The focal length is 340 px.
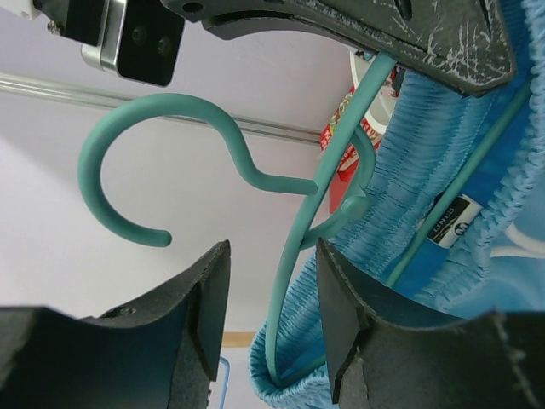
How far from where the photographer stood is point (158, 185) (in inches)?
26.66

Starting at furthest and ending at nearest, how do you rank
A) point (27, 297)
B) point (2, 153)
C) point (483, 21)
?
point (2, 153)
point (27, 297)
point (483, 21)

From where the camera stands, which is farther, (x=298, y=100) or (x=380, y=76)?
(x=298, y=100)

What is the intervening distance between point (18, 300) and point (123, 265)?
15.8cm

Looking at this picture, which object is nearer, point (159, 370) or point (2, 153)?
point (159, 370)

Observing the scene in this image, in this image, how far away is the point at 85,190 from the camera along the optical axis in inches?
4.19

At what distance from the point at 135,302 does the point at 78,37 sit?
125 mm

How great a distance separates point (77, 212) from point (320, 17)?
62.4 centimetres

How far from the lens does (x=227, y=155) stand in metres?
0.764

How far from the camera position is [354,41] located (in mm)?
124

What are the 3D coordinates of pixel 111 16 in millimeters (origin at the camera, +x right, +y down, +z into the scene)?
(-73, -84, 146)

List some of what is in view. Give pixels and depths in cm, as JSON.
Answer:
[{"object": "elastic waist", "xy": [425, 146], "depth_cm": 17.0}]

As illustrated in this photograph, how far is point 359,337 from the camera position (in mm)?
66

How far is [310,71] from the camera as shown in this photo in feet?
2.285

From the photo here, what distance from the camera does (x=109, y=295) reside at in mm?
563

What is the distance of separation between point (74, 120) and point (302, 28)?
690mm

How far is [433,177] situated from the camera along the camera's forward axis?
178mm

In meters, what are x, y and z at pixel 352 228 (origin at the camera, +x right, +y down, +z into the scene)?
(0.042, 0.013, 0.186)
